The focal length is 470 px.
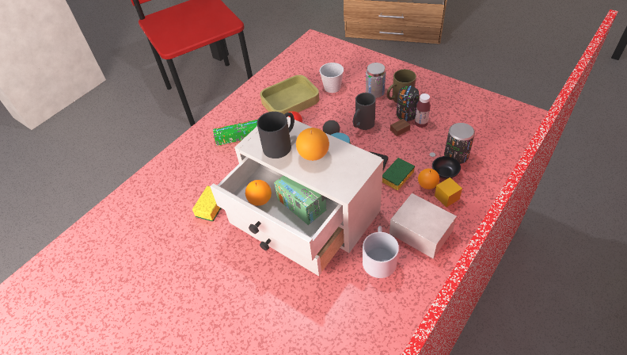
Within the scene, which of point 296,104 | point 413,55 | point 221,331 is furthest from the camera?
point 413,55

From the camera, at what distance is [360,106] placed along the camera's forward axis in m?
1.49

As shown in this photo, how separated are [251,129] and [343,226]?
540 mm

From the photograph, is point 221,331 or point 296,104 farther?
point 296,104

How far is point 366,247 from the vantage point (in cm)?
123.0

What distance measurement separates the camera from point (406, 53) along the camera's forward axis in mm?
2830

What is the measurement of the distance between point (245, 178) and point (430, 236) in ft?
1.69

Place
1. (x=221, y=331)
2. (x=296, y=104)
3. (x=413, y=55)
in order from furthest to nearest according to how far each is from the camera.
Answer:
(x=413, y=55), (x=296, y=104), (x=221, y=331)

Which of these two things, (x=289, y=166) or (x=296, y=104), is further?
(x=296, y=104)

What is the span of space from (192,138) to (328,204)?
2.025ft

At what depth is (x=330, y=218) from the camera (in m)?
1.11

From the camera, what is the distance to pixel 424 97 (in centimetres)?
147.7

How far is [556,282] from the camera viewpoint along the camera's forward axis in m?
1.82

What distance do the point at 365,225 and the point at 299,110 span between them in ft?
1.79

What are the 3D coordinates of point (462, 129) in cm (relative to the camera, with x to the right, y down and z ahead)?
(43.7, -14.0, 137.7)

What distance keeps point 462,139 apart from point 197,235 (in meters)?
0.81

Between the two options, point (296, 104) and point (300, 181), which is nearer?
point (300, 181)

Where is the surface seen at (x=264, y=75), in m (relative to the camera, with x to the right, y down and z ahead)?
(-0.186, -0.389, 1.791)

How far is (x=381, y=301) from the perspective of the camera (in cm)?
116.7

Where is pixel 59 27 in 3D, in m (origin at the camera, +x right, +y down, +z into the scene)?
(-1.361, -0.805, 2.506)

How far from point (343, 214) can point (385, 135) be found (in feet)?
1.59

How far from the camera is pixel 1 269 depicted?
203.8 centimetres

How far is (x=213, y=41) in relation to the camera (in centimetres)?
227.7
